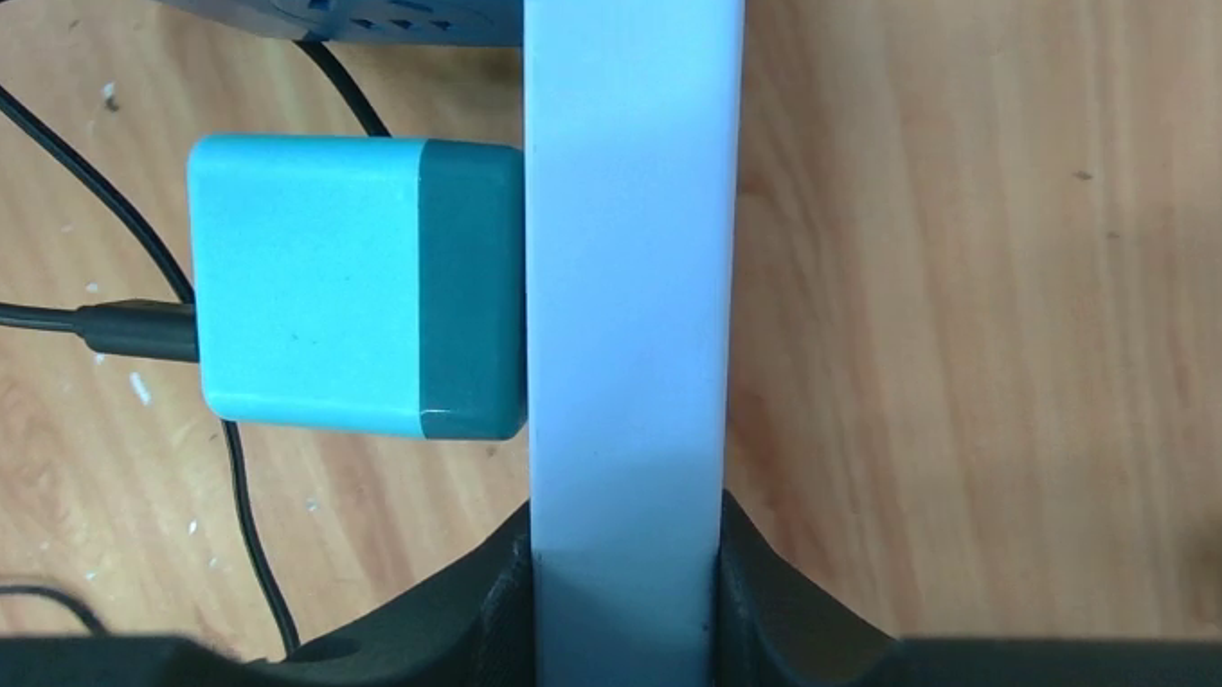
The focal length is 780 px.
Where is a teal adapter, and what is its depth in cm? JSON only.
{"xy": [357, 232], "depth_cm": 10.1}
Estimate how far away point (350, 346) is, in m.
0.10
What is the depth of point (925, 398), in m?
0.14
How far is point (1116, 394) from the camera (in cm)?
13.6
